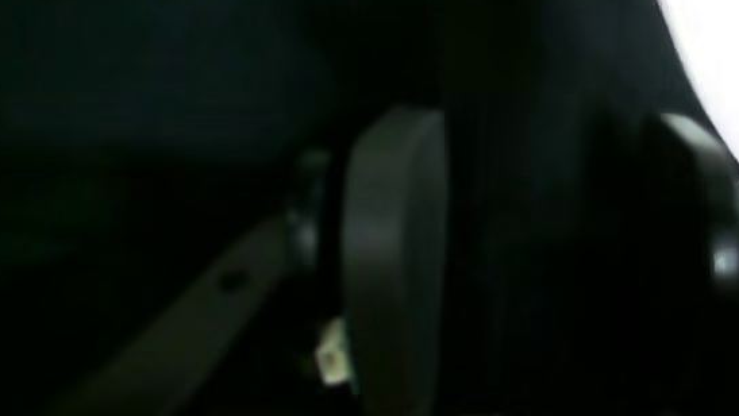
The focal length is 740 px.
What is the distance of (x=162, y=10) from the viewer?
14.8cm

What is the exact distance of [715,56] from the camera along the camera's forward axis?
13.9 cm

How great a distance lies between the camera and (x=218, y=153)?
0.151m

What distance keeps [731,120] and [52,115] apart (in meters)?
0.132

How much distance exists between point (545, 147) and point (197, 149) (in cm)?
6.6

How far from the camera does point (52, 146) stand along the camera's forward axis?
0.156 meters

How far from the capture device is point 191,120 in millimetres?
151

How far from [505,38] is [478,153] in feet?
0.071

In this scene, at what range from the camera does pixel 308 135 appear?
5.78 inches

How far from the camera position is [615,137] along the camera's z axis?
0.133m

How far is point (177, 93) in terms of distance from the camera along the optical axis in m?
0.151

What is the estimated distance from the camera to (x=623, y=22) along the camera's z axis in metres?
0.131

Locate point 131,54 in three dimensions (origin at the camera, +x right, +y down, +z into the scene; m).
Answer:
(-0.042, -0.028, 0.151)

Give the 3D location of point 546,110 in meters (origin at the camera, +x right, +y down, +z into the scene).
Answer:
(0.033, -0.018, 0.135)

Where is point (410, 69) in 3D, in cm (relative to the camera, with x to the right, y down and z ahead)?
(0.8, -2.6, 14.0)
